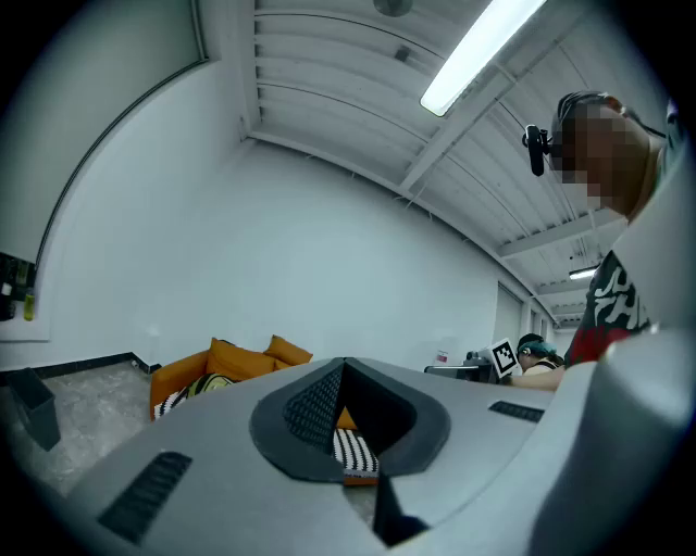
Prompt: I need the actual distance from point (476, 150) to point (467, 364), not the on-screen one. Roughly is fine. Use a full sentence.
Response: Point (476, 150) and point (467, 364) are 1.8 meters apart.

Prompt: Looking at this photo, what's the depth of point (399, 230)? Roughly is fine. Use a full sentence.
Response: Point (399, 230) appears at a camera distance of 1.7 meters.

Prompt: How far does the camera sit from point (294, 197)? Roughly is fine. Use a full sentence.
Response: The z-distance from the camera to point (294, 197) is 1.5 meters.

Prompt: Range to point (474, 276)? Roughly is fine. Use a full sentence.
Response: As far as I can tell, point (474, 276) is 1.9 meters from the camera.

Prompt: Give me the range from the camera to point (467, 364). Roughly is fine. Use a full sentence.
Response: Point (467, 364) has a depth from the camera of 0.3 meters.

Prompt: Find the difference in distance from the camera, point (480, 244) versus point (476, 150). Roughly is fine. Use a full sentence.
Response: Measured from the camera, point (480, 244) sits behind point (476, 150) by 0.8 meters.

